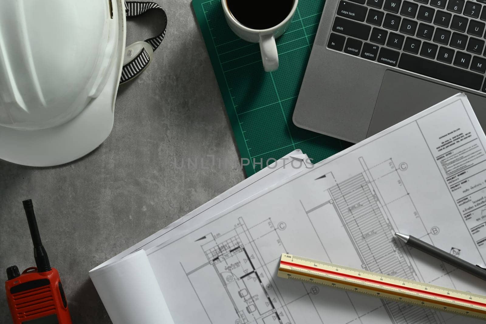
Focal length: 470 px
the walkie talkie antenna end-to-end length - 3 inches
straight-line distance the mug handle located at (268, 52) to the shift key located at (351, 28) - 4 inches
the walkie talkie antenna range from camera - 20 inches
